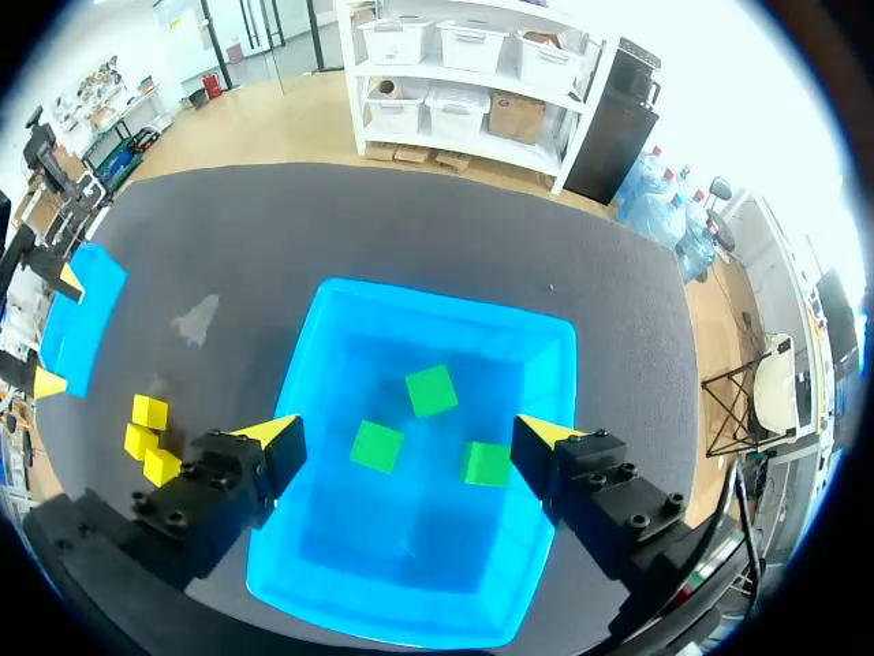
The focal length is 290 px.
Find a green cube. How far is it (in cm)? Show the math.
Location: (432, 392)
Endpoints: (424, 370), (438, 411)
Apparent size = sqrt((438 - 424)^2 + (411 - 370)^2) = 43 px
Actual size ≈ 2.9 cm
Depth = focal length * actual size / apparent size = 290 * 2.9 / 43 = 19.6 cm
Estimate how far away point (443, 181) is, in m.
0.319
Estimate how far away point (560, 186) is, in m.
1.244
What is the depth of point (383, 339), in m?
0.230
